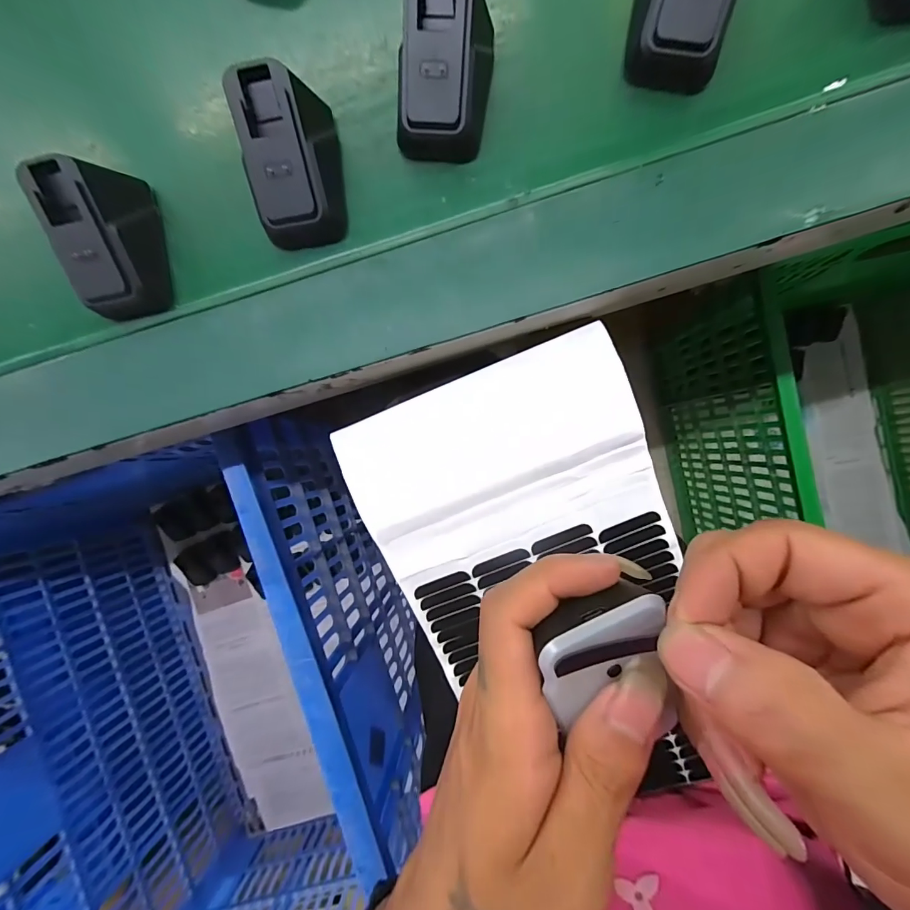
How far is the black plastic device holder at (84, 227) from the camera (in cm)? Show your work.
Edges: (55, 153), (139, 318)
True size ≈ 9.2 cm
Size in pixels = sqrt((139 - 55)^2 + (318 - 153)^2) = 185 px
Focal length ≈ 420 px
Depth = focal length * true size / size in pixels = 420 * 9.2 / 185 = 20.9 cm
